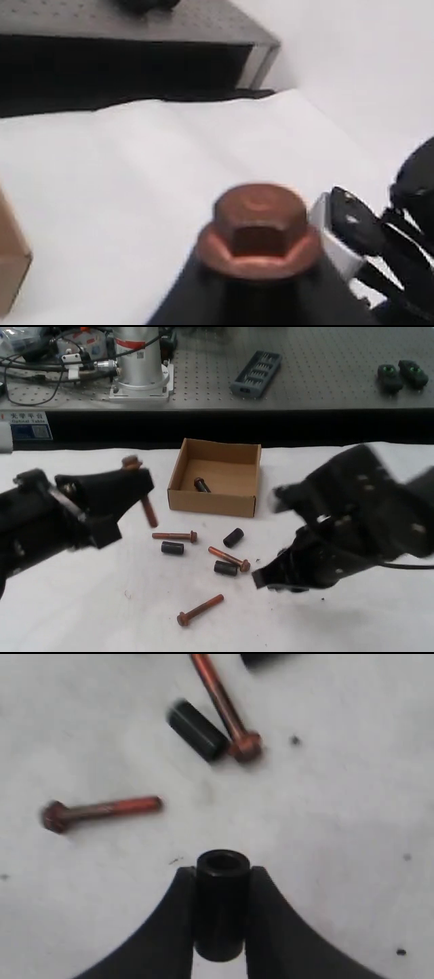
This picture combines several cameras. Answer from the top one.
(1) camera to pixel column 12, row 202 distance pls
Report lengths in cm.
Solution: 52.6 cm, roughly.
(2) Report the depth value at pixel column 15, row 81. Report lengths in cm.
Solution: About 66.7 cm.
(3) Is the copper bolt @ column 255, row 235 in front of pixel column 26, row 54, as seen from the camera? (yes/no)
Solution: Yes.
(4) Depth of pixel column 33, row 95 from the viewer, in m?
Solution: That's 0.692 m.
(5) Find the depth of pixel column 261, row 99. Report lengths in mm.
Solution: 930 mm, roughly.
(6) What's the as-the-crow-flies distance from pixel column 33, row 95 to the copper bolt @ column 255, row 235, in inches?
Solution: approx 24.9 in
